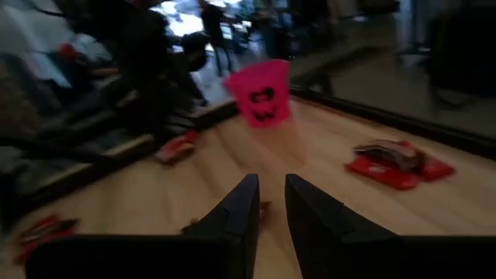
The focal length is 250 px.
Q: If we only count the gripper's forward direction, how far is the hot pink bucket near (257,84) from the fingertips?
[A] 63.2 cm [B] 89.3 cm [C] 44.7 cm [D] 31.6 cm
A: C
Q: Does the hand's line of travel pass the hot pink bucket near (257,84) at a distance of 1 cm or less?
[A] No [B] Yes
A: A
